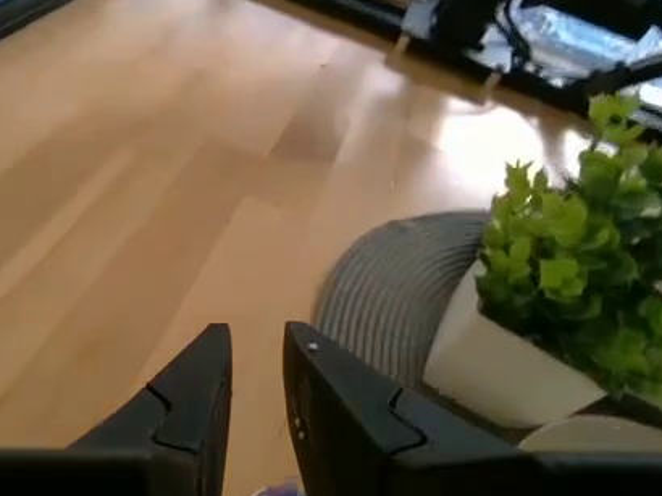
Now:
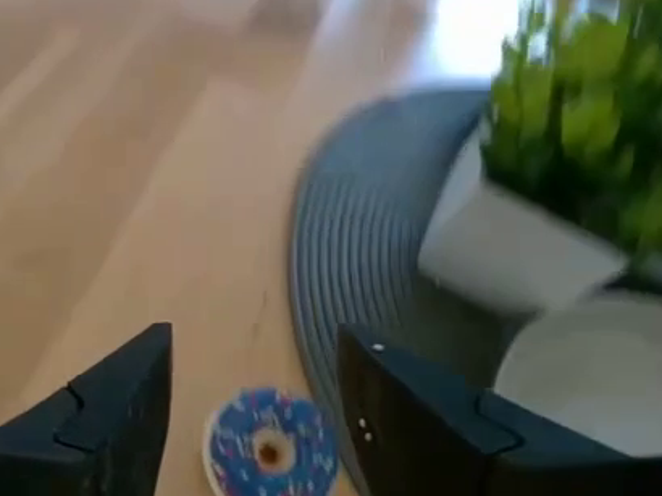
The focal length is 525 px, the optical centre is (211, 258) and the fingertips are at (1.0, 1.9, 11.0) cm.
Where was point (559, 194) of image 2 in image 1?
[543, 330]
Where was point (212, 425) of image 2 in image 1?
out of view
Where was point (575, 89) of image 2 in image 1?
[550, 250]
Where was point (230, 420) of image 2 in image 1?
out of view
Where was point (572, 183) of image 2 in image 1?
[553, 320]
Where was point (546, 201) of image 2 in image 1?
[532, 336]
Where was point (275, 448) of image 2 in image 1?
out of view
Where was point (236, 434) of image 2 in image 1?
out of view
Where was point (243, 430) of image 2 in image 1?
out of view
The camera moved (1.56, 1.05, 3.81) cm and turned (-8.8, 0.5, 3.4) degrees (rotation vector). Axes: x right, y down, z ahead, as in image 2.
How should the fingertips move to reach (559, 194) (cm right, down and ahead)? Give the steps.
Same point in image 1: (543, 330)
Lens distortion: small
Corrected for the turn = (543, 330) rotated by (8.8, -0.5, -3.4) degrees = (536, 229)
Disparity in y = 229 - 194 = 35 px
Pixels from centre = 229 - 258 = -29 px
Depth = (focal length · move down - pixels from centre · move ahead) / disparity = (525 · 1.05 - (-29) · 3.81) / 35 = (551.25 - (-110.49)) / 35 = 661.74 / 35 = 18.9 cm
Right of the camera ≈ 12.7 cm
Down from the camera ≈ -2.3 cm
From the fingertips = (right, down, depth) - fingertips = (12.7, -2.3, 18.9) - (1.0, 1.9, 11.0) = (11.7, -4.2, 7.9) cm
Between the fingers? no
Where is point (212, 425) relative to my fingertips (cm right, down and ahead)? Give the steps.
Same point in image 1: out of view, so can't triangulate
Depth ≈ 18.6 cm
Right of the camera = (x - centre x) · depth / focal length = (212 - 211) · 18.6 / 525 = 0.0 cm
Down from the camera = (y - centre y) · depth / focal length = (425 - 258) · 18.6 / 525 = 5.9 cm
From the fingertips = (right, down, depth) - fingertips = (0.0, 5.9, 18.6) - (1.0, 1.9, 11.0) = (-1.0, 4.0, 7.6) cm
Between the fingers? no
